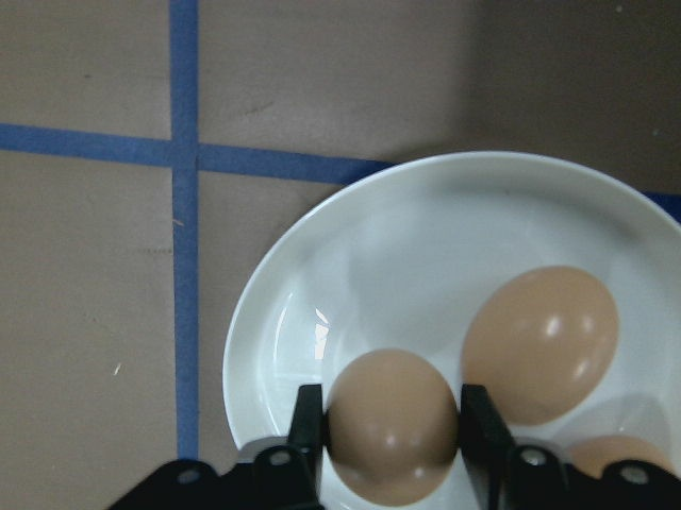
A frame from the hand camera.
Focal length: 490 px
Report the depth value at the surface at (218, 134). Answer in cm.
Approximately 18.8 centimetres

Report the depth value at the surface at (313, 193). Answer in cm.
Approximately 19.2 centimetres

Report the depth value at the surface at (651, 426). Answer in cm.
Approximately 20.2 centimetres

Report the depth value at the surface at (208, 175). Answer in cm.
Approximately 19.4 centimetres

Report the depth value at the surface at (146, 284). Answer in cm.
Approximately 21.0 centimetres

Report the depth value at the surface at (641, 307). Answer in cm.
Approximately 18.9 centimetres

